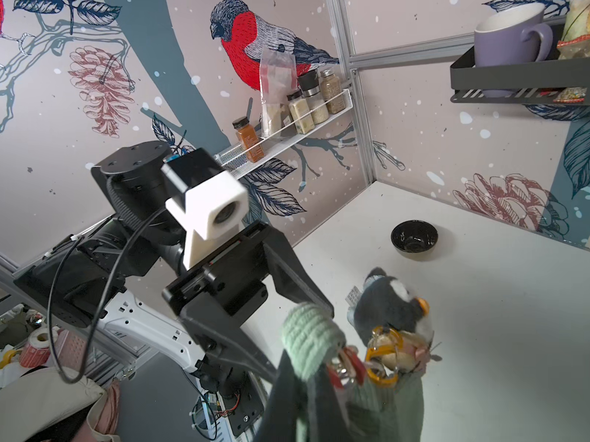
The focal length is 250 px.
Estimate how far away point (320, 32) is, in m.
0.750
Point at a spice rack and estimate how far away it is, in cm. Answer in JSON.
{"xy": [239, 163], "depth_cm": 69.2}
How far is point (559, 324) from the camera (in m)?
0.465
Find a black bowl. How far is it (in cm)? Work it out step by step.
Pixel: (413, 235)
Endpoints: (414, 220), (414, 252)
Apparent size = 252 - 220 = 32 px
True size ≈ 8.4 cm
Depth = focal length * true size / apparent size = 250 * 8.4 / 32 = 65.6 cm
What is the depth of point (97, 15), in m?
0.504
